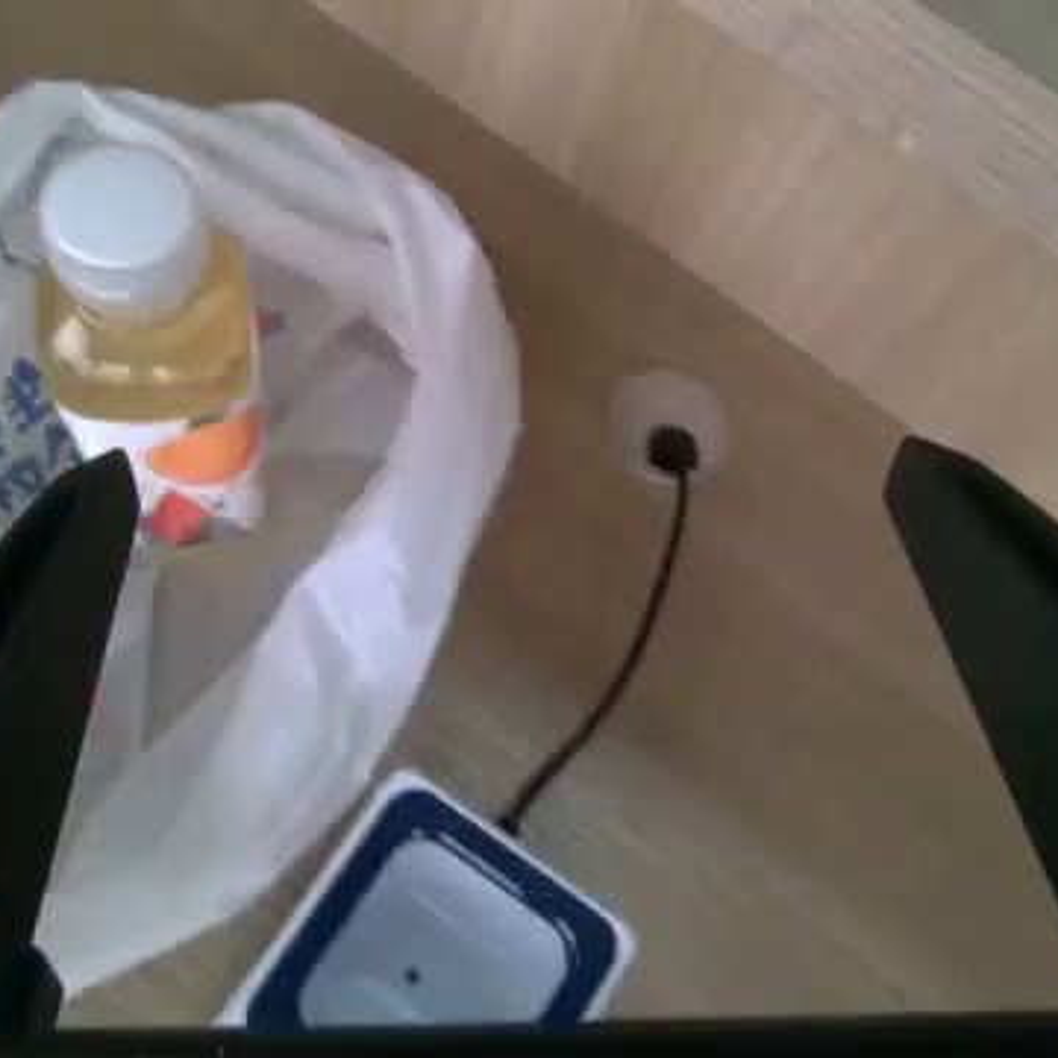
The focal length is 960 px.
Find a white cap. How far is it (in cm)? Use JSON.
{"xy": [124, 221], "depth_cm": 23.4}
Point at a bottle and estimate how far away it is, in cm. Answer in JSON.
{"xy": [145, 295], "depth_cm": 24.1}
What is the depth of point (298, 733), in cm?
30.5
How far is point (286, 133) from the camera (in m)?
0.338
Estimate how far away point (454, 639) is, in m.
0.385
